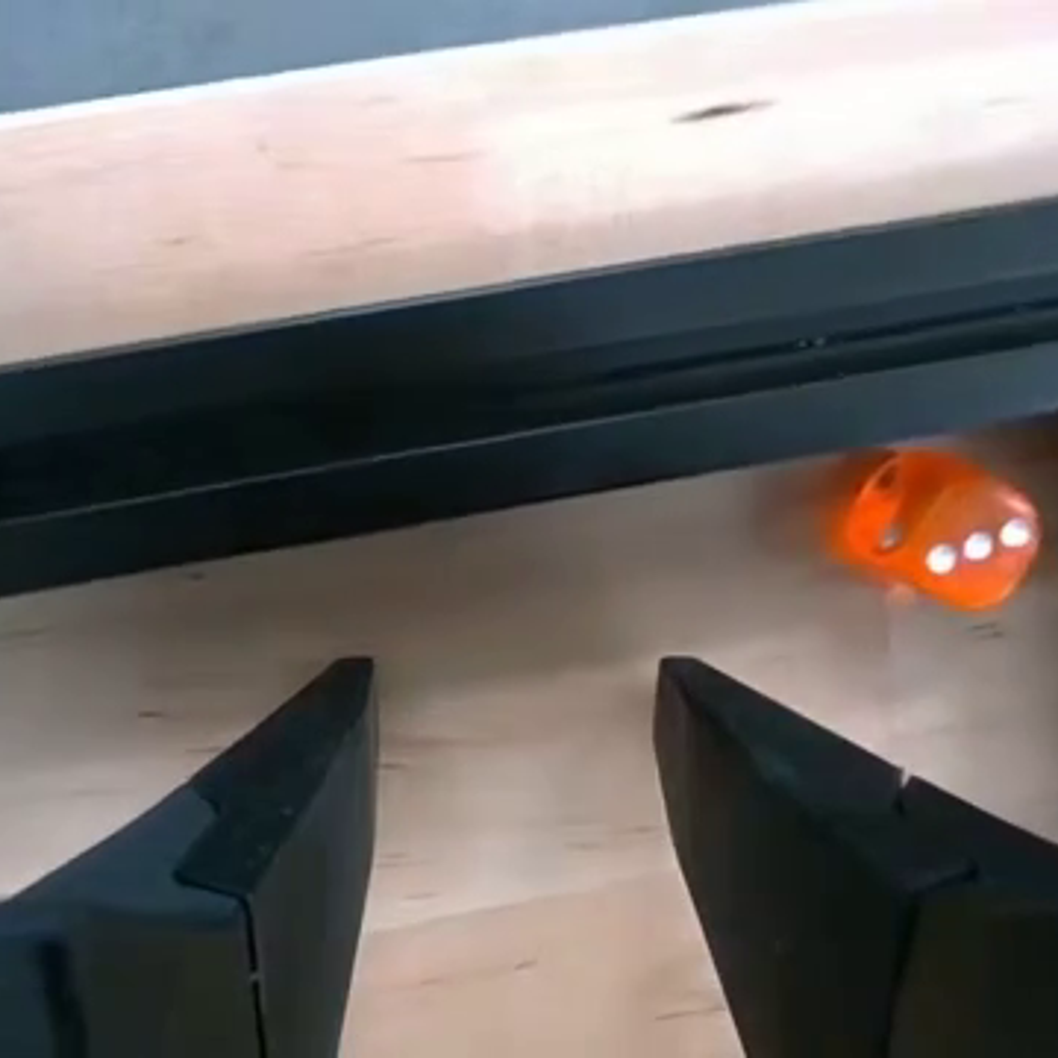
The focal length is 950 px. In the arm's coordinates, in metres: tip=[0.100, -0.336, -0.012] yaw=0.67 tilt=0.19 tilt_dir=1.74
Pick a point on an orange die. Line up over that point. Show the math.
Orange die: at (933, 527)
Where the gripper would land: (532, 688)
Gap right in the image ≈ 0.038 m
Gap up in the image ≈ 0.021 m
Image right, in the arm's axes = (cos(yaw), sin(yaw)) = (cos(0.67), sin(0.67)) = (0.784, 0.621)
Image up, in the arm's axes = (-sin(yaw), cos(yaw)) = (-0.621, 0.784)
Move = gap right * image right + gap up * image up = 0.038 * (0.784, 0.621) + 0.021 * (-0.621, 0.784) = (0.017, 0.040) m
Target = tip + move = (0.100, -0.336) + (0.017, 0.040) = (0.117, -0.296) m
Length of the move = sqrt(0.017^2 + 0.040^2) = 0.043 m
Already lined up (within 0.02 m)? 0.043 >= 0.02, so no
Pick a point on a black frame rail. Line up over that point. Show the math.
Black frame rail: at (598, 371)
Where the gripper would land: (532, 688)
Gap right in the image ≈ 0.004 m
Gap up in the image ≈ 0.037 m
Image right, in the arm's axes = (cos(yaw), sin(yaw)) = (cos(0.67), sin(0.67)) = (0.784, 0.621)
Image up, in the arm's axes = (-sin(yaw), cos(yaw)) = (-0.621, 0.784)
Move = gap right * image right + gap up * image up = 0.004 * (0.784, 0.621) + 0.037 * (-0.621, 0.784) = (-0.020, 0.031) m
Target = tip + move = (0.100, -0.336) + (-0.020, 0.031) = (0.080, -0.305) m
Length of the move = sqrt((-0.020)^2 + 0.031^2) = 0.037 m
Already lined up (within 0.02 m)? 0.037 >= 0.02, so no
